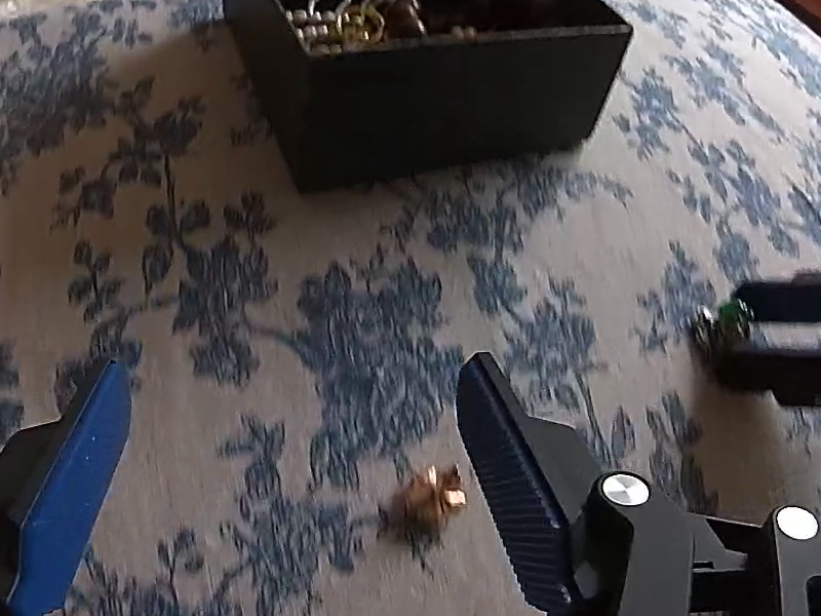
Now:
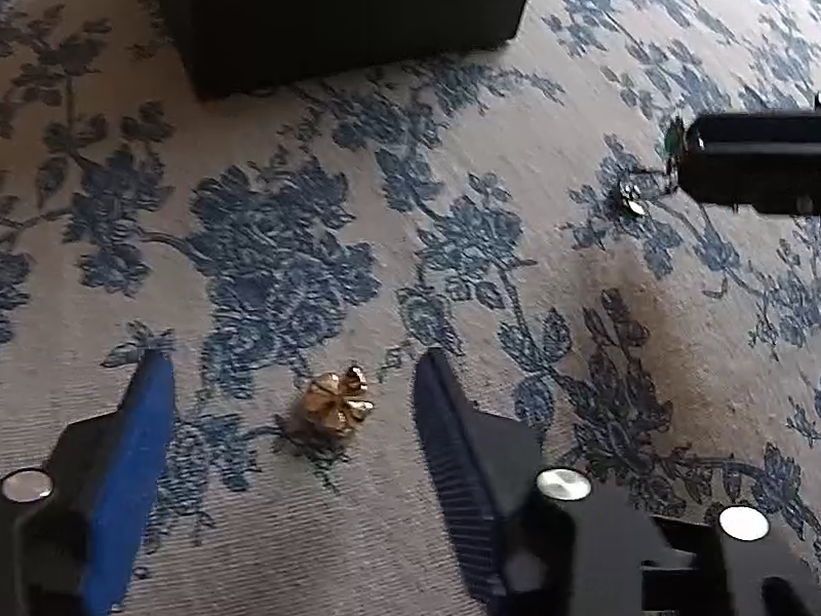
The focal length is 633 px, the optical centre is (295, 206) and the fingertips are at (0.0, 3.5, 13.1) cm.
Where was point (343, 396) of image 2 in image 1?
[441, 490]
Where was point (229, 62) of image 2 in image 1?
[330, 159]
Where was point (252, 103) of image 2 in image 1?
[350, 199]
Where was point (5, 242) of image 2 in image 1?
[113, 326]
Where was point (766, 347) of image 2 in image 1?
[800, 442]
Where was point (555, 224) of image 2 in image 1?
[624, 329]
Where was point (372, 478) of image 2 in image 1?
[462, 563]
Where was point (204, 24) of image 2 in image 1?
[313, 127]
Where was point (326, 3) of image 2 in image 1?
[429, 110]
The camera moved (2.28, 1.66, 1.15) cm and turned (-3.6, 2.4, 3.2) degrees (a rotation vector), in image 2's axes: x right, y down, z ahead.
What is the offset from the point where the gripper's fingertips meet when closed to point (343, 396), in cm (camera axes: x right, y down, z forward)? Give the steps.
Same point in image 1: (441, 490)
Lens distortion: too large to triangulate
Depth ~ 13.3 cm
Right of the camera = (x - centre x) * depth / focal length = (343 - 295) * 13.3 / 633 = 1.0 cm
Down from the camera = (y - centre y) * depth / focal length = (396 - 206) * 13.3 / 633 = 4.0 cm
Offset = (right, down, depth) - fingertips = (1.0, 4.0, 13.3) - (0.0, 3.5, 13.1) = (1.0, 0.5, 0.2) cm
Between the fingers? yes
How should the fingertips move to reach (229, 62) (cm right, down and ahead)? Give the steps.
Same point in image 1: (330, 159)
Lens distortion: small
Without the rotation = (330, 159) rotated by (3.6, -2.4, -3.2) degrees = (300, 118)
Parallax in x = 300 - 229 = 71 px
Pixels from centre = 300 - 295 = 5 px
Depth = (focal length * move right - pixels from centre * move ahead) / parallax = (633 * 2.28 - 5 * 1.15) / 71 = (1443.24 - 5.75) / 71 = 1437.49 / 71 = 20.2 cm
Right of the camera = (x - centre x) * depth / focal length = (229 - 295) * 20.2 / 633 = -2.1 cm
Down from the camera = (y - centre y) * depth / focal length = (62 - 206) * 20.2 / 633 = -4.6 cm
Offset = (right, down, depth) - fingertips = (-2.1, -4.6, 20.2) - (0.0, 3.5, 13.1) = (-2.1, -8.1, 7.1) cm
Between the fingers? no
